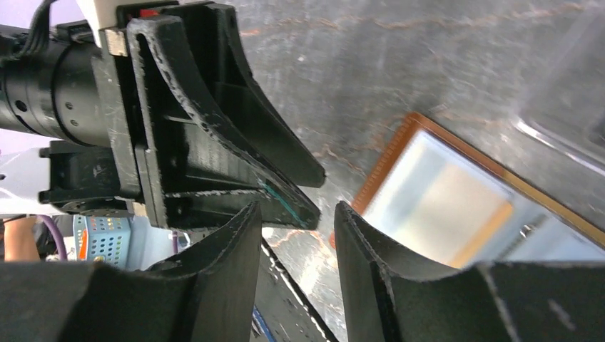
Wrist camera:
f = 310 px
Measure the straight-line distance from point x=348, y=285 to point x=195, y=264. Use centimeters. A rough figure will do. Around 5cm
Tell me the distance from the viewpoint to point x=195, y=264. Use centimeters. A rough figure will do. Around 7cm
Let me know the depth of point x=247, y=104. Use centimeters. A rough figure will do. Around 18cm
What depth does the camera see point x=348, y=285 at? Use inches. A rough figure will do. Around 4in
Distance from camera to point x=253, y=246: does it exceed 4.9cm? Yes
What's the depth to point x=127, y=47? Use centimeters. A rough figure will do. Around 12cm
